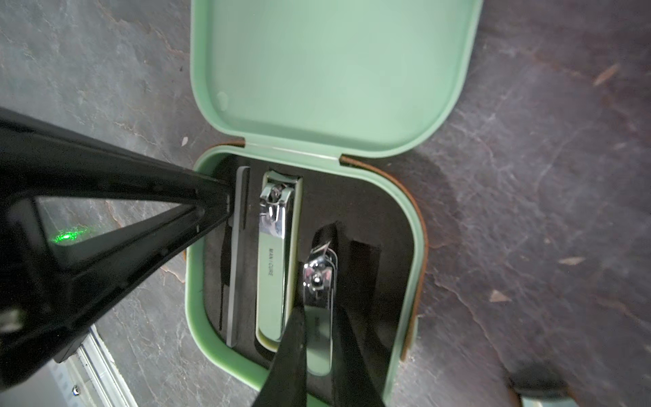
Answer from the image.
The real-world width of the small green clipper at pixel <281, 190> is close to 1.8 centimetres.
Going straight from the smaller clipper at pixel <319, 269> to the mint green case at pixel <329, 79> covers 6.7 centimetres.
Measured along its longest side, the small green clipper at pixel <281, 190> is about 8.2 centimetres.
